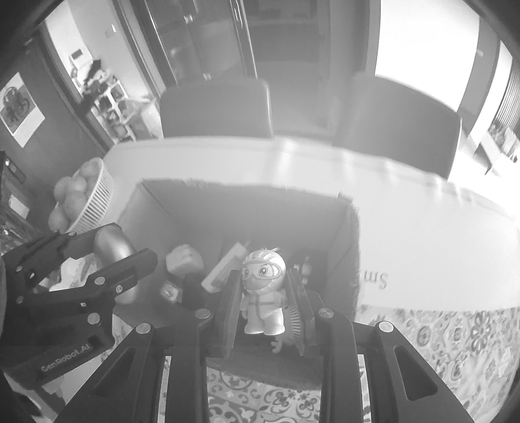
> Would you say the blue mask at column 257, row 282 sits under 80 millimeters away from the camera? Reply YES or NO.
NO
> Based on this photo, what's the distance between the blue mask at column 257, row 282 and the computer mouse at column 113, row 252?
99 millimeters
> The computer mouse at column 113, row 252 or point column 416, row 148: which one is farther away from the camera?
point column 416, row 148
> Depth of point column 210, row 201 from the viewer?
210 millimeters
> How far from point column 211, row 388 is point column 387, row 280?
313 millimeters
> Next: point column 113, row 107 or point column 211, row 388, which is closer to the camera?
point column 211, row 388
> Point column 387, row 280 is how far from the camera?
255 millimeters
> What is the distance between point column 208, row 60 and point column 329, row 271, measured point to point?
1492 millimeters
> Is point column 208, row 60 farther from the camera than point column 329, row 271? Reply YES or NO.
YES
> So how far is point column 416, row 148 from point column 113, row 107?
1982 millimeters
